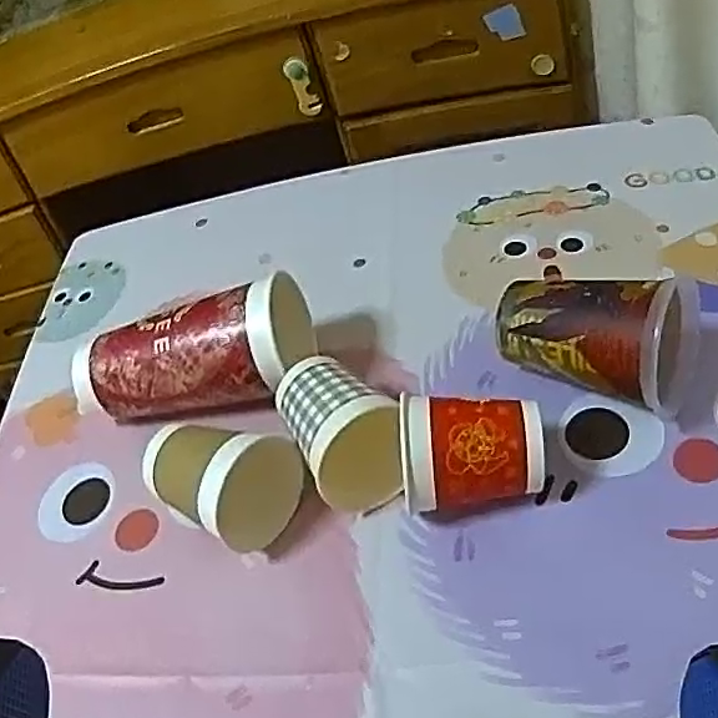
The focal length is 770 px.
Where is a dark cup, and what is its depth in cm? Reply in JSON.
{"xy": [588, 335], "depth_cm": 50.4}
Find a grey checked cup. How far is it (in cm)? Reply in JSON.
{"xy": [339, 420], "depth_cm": 49.1}
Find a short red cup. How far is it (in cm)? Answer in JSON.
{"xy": [473, 454], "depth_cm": 48.3}
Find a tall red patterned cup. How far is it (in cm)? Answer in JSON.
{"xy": [190, 364], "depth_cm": 58.0}
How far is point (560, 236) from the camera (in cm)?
65.9
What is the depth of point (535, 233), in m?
0.668
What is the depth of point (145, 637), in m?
0.501
